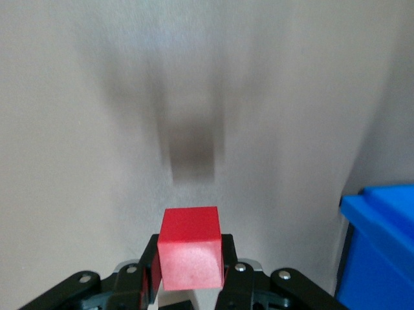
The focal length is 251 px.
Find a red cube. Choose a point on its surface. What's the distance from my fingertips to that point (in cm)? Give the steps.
Where the fingertips would meet: at (192, 246), depth ≈ 16.4 cm
Red cube: at (190, 246), depth ≈ 13.4 cm
Ahead = object depth - fingertip depth = 13.4 - 16.4 = -3.0 cm
Right of the fingertips ≈ 0.1 cm
Down from the fingertips ≈ -1.1 cm
Straight-line distance = sqrt(ahead^2 + right^2 + down^2) = sqrt((-3.0)^2 + 0.1^2 + (-1.1)^2) = 3.2 cm
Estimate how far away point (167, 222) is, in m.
0.15
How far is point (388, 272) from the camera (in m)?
0.19
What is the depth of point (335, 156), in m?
0.21
